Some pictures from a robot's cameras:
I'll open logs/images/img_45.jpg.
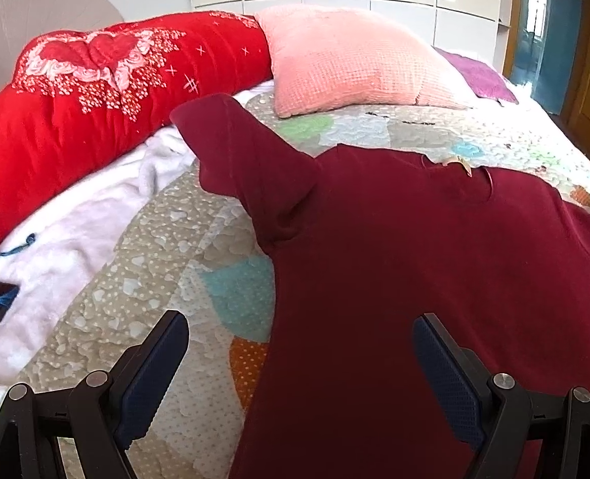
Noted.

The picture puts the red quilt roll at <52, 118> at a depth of 0.31 m.
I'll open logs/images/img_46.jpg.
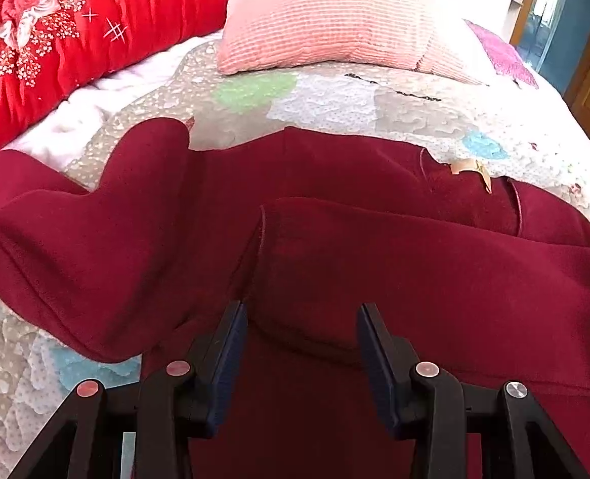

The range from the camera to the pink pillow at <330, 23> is 0.31 m.
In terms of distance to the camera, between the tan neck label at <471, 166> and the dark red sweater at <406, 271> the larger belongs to the tan neck label.
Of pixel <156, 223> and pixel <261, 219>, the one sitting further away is pixel <261, 219>.
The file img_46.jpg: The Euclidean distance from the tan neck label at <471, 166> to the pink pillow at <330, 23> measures 0.24 m.
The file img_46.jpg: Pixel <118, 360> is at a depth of 0.12 m.
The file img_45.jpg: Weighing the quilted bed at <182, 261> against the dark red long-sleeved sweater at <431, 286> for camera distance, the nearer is the dark red long-sleeved sweater.
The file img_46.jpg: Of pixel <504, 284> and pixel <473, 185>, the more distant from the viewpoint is pixel <473, 185>.
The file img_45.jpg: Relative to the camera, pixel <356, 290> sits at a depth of 0.24 m.
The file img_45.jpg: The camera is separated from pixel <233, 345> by 0.22 m.
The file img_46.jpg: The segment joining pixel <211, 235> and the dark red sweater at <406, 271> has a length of 0.12 m.
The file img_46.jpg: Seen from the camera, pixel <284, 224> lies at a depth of 0.19 m.
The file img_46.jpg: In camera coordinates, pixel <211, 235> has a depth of 0.18 m.
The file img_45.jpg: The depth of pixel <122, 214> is 0.34 m.
